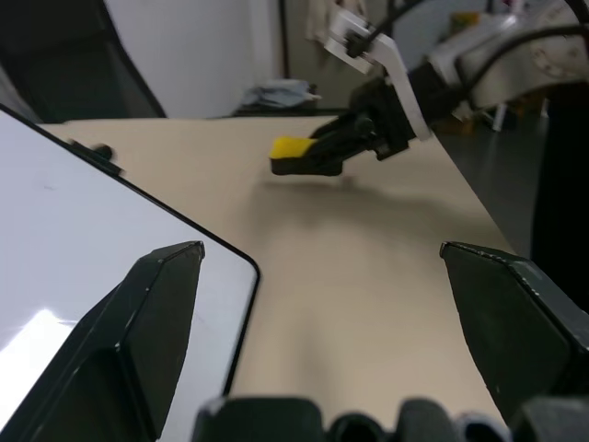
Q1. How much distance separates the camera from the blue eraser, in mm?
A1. no blue eraser in view

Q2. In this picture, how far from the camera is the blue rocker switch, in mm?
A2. blue rocker switch not found

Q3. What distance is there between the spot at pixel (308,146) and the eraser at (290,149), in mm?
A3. around 19 millimetres

